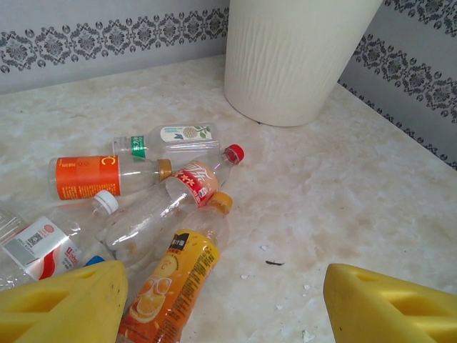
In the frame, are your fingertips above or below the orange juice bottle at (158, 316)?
Above
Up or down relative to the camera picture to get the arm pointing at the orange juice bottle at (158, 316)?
Down
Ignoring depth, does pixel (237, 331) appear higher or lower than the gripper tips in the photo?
Lower
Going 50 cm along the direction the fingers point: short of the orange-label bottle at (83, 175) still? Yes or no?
No
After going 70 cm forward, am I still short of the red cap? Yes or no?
No
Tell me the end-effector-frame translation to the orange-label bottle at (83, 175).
Left by 18.4 cm; down by 8.8 cm; forward by 25.2 cm
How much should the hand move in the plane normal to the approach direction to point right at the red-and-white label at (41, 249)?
Left by 18.9 cm; down by 12.4 cm
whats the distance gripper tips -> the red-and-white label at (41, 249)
Approx. 27.3 cm
